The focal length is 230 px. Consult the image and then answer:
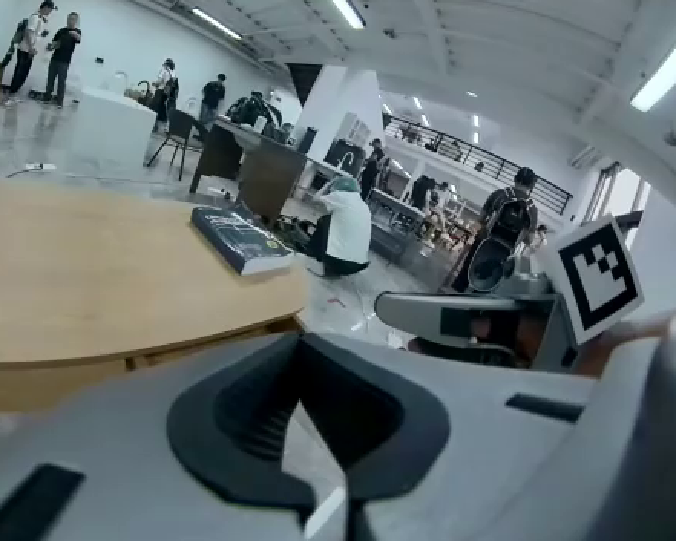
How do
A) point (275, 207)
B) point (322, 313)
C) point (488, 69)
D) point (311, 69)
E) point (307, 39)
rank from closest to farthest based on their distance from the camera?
point (322, 313) < point (275, 207) < point (488, 69) < point (307, 39) < point (311, 69)

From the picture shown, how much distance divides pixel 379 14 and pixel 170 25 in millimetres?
3913

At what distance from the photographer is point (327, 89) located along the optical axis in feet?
11.465

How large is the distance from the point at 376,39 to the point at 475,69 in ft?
4.968

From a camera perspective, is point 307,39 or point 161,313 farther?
point 307,39

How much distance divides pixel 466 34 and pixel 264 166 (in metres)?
2.746

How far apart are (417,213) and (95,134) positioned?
3545 mm

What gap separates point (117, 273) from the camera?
28.1cm

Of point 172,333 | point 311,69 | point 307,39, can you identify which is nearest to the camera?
point 172,333

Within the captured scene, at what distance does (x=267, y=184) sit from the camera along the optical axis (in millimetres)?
1525

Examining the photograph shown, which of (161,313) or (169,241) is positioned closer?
(161,313)

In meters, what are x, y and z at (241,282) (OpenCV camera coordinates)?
(-0.201, 0.031, 0.462)

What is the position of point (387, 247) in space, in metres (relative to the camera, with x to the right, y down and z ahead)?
(0.690, -0.310, 3.247)

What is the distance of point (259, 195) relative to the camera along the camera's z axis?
1537mm

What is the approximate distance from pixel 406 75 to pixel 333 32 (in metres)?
1.456

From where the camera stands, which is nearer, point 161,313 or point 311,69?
point 161,313

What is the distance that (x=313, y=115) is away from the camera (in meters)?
3.770

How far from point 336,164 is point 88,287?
3.846 m

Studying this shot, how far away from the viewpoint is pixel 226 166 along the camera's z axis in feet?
6.021

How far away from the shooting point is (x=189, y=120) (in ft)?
5.172

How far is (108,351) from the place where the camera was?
0.644 feet

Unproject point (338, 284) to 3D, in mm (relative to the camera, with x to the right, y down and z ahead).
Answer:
(1, 108, 1807)

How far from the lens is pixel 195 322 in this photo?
31.7 centimetres
